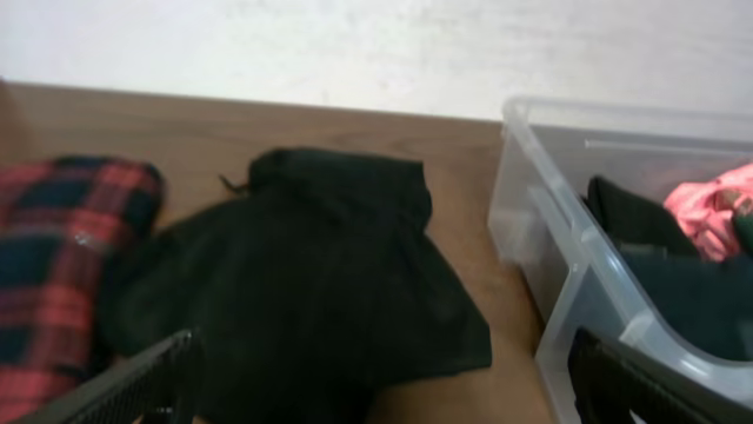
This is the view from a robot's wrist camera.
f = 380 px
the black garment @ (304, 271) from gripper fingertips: 21.7 cm
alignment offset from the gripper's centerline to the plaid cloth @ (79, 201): left by 26.6 cm, then down by 6.5 cm
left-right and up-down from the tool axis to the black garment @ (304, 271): left by 6.1 cm, then down by 10.3 cm
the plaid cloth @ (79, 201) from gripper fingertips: 35.9 cm
